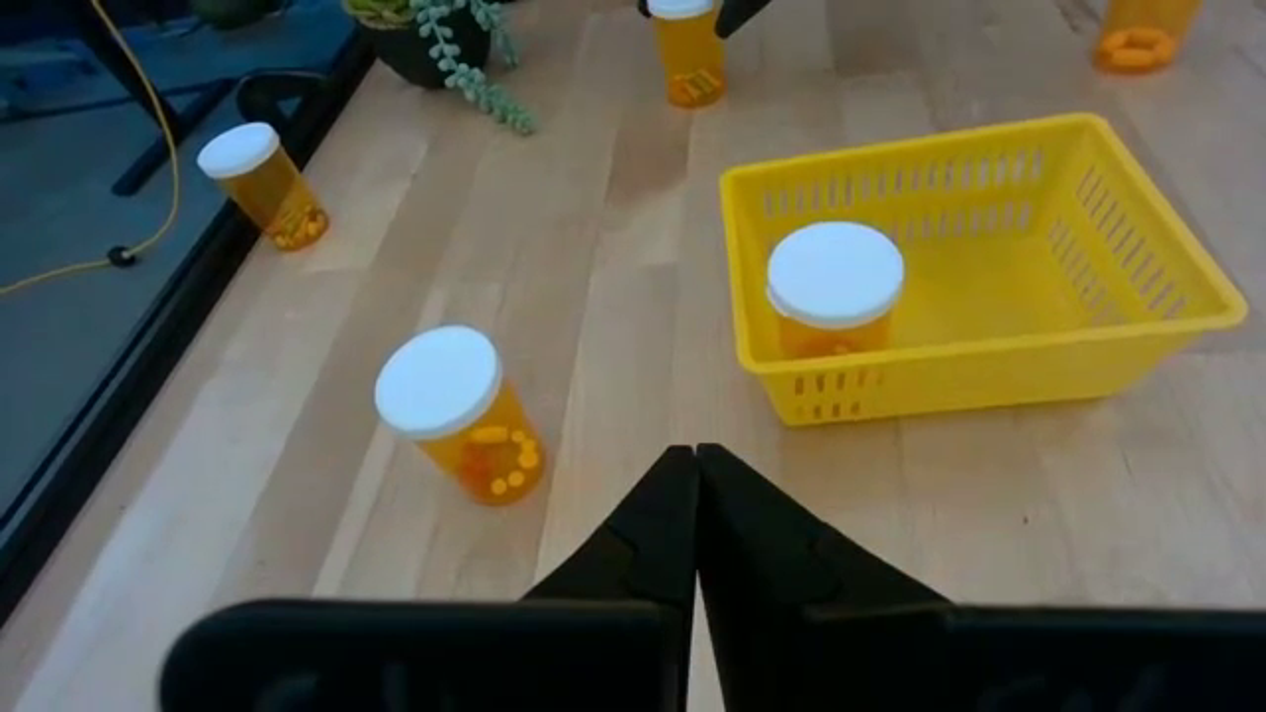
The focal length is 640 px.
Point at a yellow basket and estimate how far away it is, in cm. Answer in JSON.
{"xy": [1065, 283], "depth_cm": 26.8}
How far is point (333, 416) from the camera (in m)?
0.316
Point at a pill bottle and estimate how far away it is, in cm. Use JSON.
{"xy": [446, 398], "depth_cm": 21.8}
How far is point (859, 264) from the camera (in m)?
0.217
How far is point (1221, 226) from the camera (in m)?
0.280
